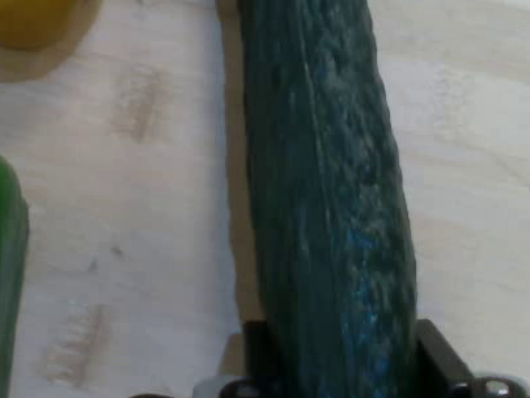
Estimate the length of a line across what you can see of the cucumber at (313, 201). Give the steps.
Real size ≈ 3.3 cm
Edges: (251, 209), (402, 192)
Size in pixels = √((402 - 251)² + (209 - 192)²) = 152 px
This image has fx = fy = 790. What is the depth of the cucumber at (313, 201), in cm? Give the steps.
Depth = focal length · real size / size in pixels = 790 · 3.3 / 152 = 17.2 cm
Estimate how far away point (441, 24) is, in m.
0.239
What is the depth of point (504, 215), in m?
0.223
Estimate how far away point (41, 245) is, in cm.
21.7
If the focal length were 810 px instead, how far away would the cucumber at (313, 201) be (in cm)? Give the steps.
Depth = focal length · real size / size in pixels = 810 · 3.3 / 152 = 17.6 cm
